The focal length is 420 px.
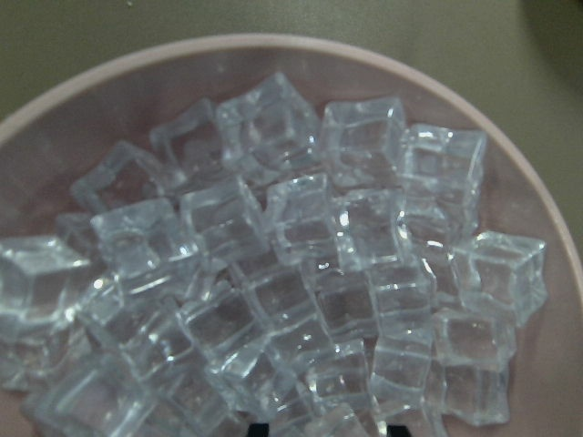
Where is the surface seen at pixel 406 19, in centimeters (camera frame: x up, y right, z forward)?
(10.9, 6.3, 23.1)

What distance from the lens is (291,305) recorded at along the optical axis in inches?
6.54

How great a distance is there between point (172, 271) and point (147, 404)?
0.156 feet

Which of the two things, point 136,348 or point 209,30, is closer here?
point 136,348

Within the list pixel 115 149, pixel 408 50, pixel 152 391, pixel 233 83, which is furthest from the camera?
pixel 408 50

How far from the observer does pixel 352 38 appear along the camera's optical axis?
223 mm

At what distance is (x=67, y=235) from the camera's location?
15.7 centimetres

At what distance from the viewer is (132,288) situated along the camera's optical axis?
0.500ft

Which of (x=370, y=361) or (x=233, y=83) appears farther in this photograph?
(x=233, y=83)

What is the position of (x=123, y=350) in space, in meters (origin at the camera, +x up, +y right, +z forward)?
(-0.048, -0.060, 0.150)

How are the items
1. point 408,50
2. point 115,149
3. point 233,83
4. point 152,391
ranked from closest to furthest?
point 152,391, point 115,149, point 233,83, point 408,50

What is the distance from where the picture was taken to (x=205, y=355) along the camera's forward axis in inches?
6.16

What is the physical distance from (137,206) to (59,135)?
57 millimetres

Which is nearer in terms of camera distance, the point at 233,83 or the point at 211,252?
the point at 211,252

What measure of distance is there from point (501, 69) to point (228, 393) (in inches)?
8.93

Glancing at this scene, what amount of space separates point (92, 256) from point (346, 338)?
0.341 ft

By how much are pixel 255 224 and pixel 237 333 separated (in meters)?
0.04

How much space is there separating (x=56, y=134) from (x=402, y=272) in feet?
0.52

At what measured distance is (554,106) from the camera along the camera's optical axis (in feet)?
0.82

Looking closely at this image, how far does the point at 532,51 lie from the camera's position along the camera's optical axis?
24.8 centimetres

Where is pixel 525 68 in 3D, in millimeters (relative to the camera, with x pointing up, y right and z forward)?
(87, 137, 247)

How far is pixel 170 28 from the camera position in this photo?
0.20 meters

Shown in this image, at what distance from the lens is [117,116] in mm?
186
